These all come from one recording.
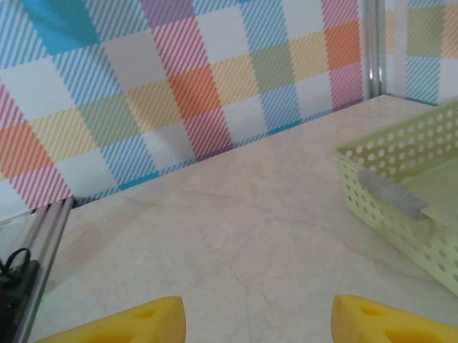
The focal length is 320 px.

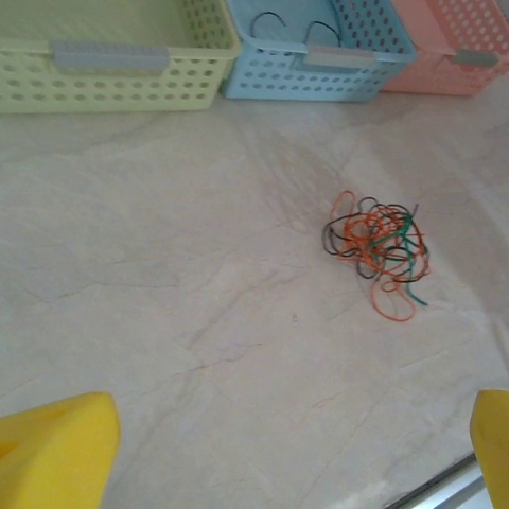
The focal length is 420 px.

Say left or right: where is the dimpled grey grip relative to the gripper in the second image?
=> left
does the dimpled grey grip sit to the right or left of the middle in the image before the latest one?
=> right
